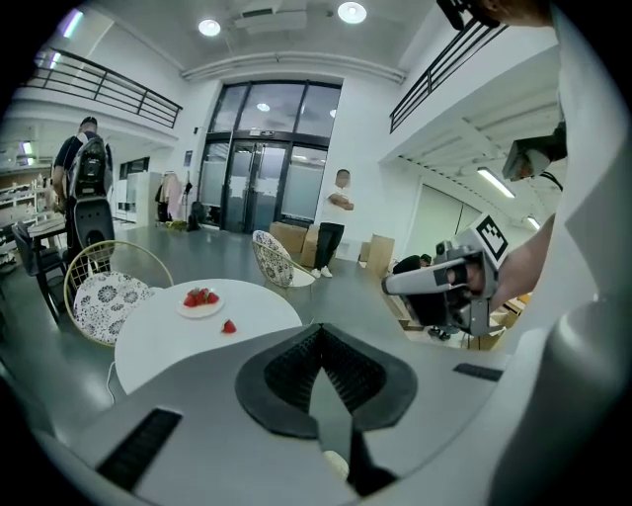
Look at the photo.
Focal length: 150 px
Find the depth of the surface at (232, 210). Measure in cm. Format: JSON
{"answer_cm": 363.8}
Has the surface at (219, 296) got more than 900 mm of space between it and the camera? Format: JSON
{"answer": false}
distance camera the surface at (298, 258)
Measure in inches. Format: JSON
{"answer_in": 107.5}
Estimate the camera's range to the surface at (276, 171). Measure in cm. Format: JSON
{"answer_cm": 338.7}
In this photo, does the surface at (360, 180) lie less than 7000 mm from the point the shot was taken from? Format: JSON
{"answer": true}
